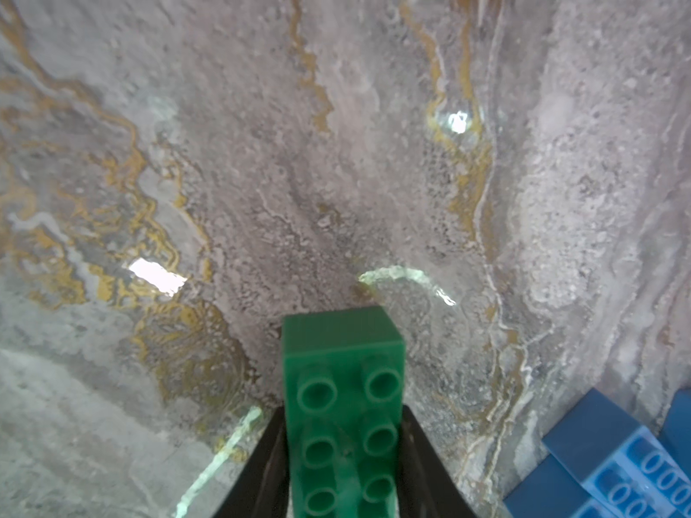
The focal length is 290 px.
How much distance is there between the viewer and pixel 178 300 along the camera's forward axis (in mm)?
79

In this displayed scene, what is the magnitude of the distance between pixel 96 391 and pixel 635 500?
19.2 centimetres

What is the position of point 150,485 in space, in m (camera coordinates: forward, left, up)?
(0.094, 0.063, -0.069)

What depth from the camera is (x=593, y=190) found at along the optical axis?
0.317 feet

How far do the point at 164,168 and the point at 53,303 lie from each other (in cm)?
4.3

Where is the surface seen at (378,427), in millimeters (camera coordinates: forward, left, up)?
(75, -8, -40)

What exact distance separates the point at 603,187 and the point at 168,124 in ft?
0.43

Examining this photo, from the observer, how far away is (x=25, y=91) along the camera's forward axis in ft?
0.20

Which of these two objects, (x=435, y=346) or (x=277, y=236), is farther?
(x=435, y=346)

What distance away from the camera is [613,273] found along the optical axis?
109mm

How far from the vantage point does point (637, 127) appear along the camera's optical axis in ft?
0.30

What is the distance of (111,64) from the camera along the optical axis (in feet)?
0.20

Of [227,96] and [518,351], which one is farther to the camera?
[518,351]

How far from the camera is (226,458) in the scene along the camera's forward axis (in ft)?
0.32

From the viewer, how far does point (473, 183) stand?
8.7 centimetres

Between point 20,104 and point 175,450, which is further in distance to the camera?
point 175,450

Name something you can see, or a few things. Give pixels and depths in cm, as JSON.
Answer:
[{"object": "green brick", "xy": [343, 358], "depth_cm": 7.2}]

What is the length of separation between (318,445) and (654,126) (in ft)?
0.46
